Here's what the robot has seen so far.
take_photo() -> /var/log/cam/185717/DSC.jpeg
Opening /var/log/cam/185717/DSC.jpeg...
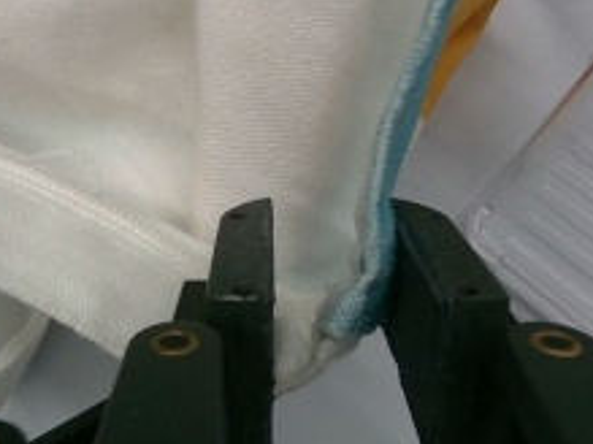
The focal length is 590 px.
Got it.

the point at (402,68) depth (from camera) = 0.096 m.
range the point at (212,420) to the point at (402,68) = 0.064 m.
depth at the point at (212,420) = 0.057 m.
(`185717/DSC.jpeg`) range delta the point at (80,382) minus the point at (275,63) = 0.036 m.
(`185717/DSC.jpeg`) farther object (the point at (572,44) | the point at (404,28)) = The point at (572,44).
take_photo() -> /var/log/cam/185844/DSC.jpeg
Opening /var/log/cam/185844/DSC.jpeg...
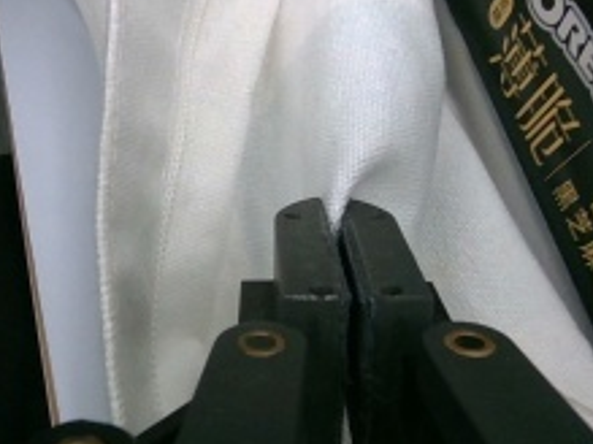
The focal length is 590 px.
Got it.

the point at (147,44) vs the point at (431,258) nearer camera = The point at (147,44).
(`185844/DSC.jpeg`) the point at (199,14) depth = 0.138 m.
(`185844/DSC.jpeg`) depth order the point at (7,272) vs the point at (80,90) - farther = The point at (7,272).
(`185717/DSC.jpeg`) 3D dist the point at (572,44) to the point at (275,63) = 0.136 m.
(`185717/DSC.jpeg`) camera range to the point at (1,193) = 0.097 m.
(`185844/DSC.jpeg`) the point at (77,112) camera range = 0.160 m.
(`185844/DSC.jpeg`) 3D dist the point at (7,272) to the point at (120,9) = 0.175 m.
